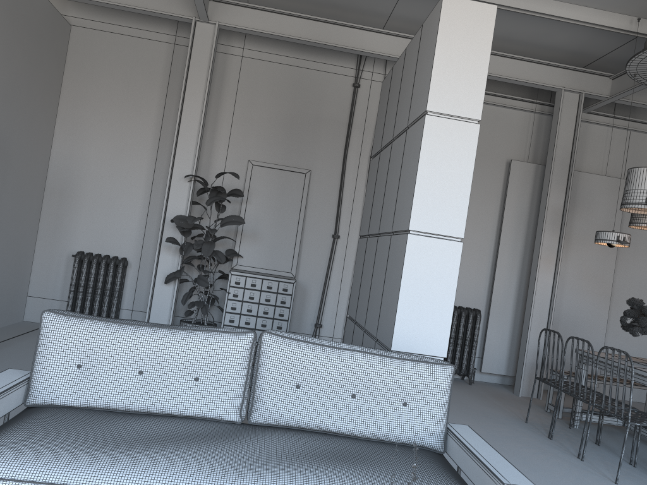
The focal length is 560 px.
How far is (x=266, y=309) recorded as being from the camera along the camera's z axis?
21.7ft

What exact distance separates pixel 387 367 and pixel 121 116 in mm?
5654

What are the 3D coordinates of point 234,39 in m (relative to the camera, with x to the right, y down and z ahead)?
(-1.15, -2.64, 7.27)

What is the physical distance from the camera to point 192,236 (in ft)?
23.6

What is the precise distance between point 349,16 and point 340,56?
1.97 feet

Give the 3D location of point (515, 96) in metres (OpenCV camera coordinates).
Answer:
(2.60, -1.97, 7.57)

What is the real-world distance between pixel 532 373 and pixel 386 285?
376 cm

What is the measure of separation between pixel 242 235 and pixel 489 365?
3671mm

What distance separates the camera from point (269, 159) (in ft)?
24.0

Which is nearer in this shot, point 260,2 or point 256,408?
point 256,408

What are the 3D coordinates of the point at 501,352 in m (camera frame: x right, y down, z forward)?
(2.36, 1.45, 7.42)

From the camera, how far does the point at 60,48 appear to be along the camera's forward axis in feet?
22.4

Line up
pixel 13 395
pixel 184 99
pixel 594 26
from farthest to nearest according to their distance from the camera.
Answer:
1. pixel 184 99
2. pixel 594 26
3. pixel 13 395

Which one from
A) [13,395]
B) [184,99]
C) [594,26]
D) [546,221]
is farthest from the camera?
[546,221]

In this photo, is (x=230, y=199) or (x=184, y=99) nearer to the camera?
(x=184, y=99)

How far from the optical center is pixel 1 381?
2496mm

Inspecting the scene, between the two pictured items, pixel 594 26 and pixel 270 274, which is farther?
pixel 270 274

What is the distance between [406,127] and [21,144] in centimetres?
441

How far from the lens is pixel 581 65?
7.33m

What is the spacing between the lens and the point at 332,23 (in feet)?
22.2

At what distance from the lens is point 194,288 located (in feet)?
22.2

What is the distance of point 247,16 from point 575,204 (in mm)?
4893

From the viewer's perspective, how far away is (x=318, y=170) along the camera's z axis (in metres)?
7.36
